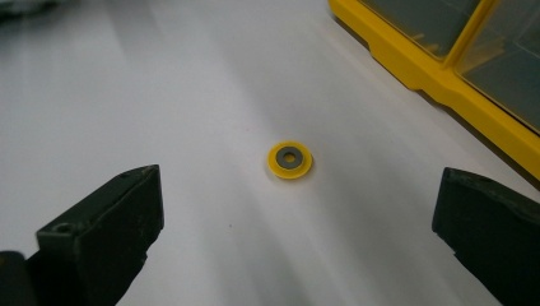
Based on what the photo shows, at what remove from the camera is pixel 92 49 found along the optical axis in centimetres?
26.9

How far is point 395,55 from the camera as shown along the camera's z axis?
0.222 metres

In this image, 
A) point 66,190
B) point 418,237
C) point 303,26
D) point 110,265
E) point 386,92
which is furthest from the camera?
point 303,26

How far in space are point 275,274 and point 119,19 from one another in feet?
0.998

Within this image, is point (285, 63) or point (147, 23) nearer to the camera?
point (285, 63)

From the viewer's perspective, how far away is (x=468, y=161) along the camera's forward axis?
0.186 metres

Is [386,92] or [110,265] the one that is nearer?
[110,265]

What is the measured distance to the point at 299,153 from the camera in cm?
18.5

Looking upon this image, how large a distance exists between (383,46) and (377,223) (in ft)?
0.488

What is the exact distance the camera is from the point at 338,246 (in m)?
0.158

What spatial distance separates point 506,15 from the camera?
15.7cm

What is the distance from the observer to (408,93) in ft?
0.727

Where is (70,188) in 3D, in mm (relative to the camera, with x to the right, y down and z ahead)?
(-134, 24, 185)

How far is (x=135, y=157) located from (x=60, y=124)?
77mm

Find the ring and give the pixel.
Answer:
[289,158]

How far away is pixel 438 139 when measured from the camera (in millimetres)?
196

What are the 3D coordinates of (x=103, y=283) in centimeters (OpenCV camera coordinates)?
(-3.7, 2.9, 6.1)

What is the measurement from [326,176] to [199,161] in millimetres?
88
